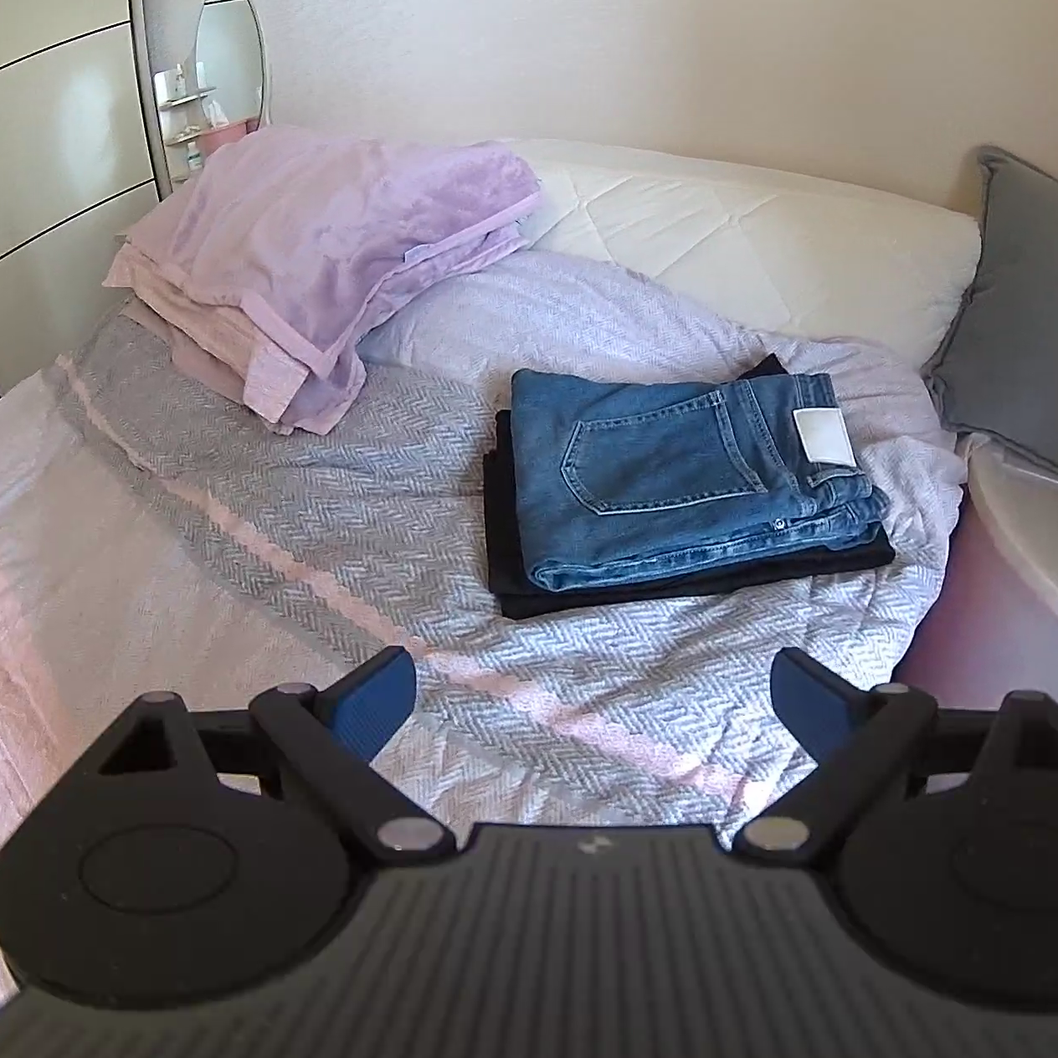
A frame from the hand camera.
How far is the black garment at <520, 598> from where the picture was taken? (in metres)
The depth of the black garment at <520, 598> is 0.517 metres.
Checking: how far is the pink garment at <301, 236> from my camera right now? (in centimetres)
The estimated depth of the pink garment at <301, 236> from the camera is 64.2 centimetres.
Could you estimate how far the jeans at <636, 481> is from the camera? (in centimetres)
In camera coordinates, the jeans at <636, 481> has a depth of 54.8 centimetres.
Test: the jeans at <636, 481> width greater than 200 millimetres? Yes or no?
yes
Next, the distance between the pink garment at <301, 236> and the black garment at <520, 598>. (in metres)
The 3D distance between the pink garment at <301, 236> and the black garment at <520, 598> comes to 0.527 metres.
